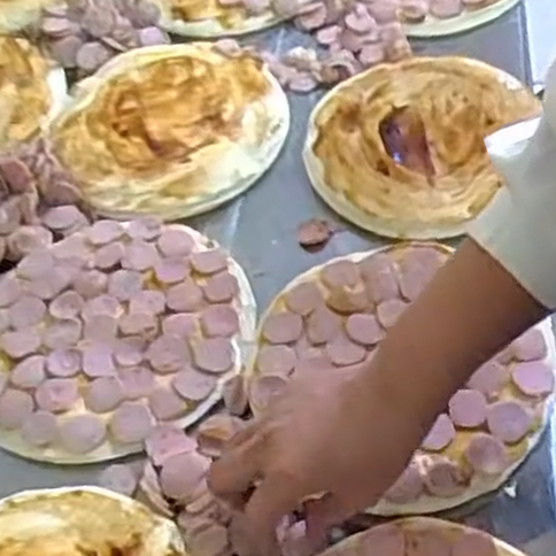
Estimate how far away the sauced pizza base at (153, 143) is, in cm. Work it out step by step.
Edge pixels: (46, 131), (289, 131)
True span ≈ 20.5 cm
Apparent span = 289 − 46 = 243 px
Focal length ≈ 880 px
Depth = focal length × true span ÷ apparent span = 880 × 20.5 ÷ 243 = 74.2 cm
